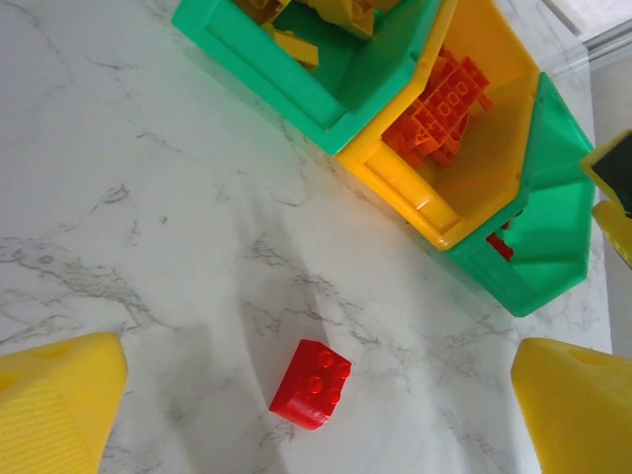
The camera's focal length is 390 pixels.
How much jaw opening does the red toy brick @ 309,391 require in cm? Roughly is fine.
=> 4cm
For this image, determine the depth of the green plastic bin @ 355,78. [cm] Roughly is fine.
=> 27cm
